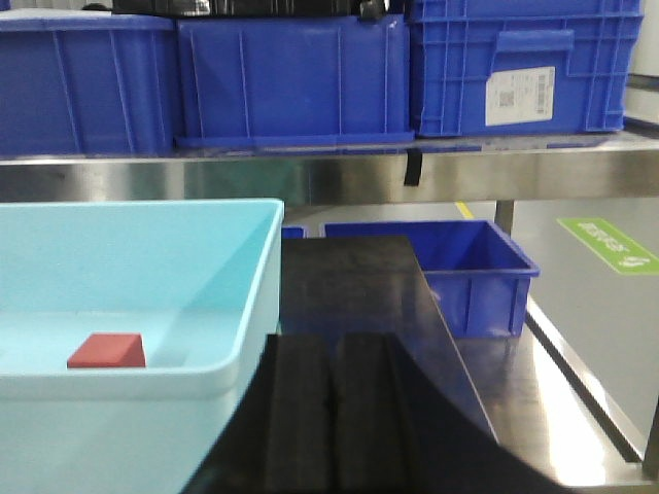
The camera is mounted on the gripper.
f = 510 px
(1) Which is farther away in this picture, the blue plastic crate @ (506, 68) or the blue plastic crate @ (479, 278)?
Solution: blue plastic crate @ (479, 278)
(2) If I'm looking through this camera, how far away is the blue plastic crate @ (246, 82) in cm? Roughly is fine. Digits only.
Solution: 73
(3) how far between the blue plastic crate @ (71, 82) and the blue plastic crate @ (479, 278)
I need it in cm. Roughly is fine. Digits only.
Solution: 86
